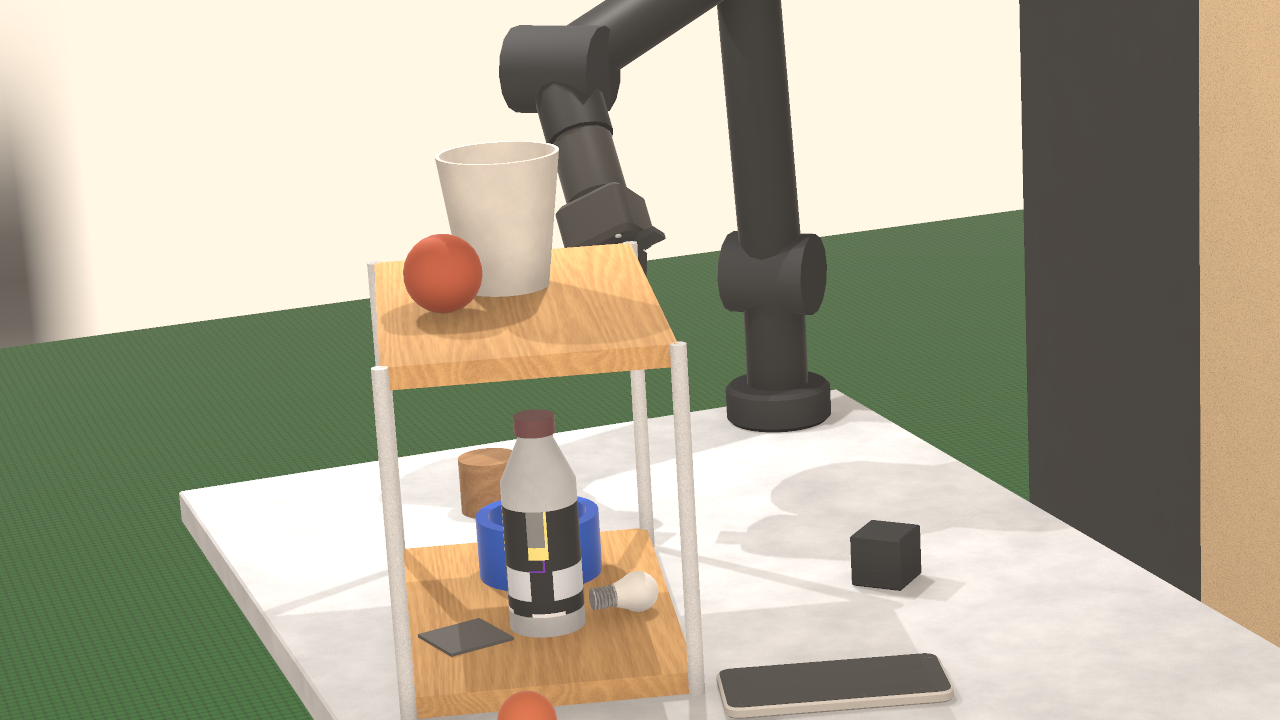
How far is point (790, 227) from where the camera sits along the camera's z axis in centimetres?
247.6

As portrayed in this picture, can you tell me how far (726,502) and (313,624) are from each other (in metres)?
0.404

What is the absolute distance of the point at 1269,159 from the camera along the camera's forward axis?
2924 mm

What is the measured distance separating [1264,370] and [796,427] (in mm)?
731

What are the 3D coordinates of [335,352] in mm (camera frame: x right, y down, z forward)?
(-694, -17, 6236)

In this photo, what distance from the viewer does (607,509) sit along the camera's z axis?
7.596ft

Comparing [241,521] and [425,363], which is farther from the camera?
[241,521]

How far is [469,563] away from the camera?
7.059 feet

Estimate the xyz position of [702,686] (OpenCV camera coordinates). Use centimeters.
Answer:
(4.3, 22.7, 190.1)

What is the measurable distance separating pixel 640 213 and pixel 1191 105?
1.298m

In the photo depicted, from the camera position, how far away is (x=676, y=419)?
1.851 m

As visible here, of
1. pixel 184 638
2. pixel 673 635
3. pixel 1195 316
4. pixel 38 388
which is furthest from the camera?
pixel 38 388

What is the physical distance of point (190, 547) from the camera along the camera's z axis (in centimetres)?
493.7

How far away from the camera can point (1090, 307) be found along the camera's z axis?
3.654m

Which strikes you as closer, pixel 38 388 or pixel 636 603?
pixel 636 603

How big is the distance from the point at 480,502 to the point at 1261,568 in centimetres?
112.5

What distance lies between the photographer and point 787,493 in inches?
91.72

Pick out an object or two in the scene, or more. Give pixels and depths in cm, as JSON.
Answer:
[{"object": "cube", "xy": [885, 555], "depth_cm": 207.9}, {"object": "cylinder", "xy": [481, 478], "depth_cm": 229.9}]
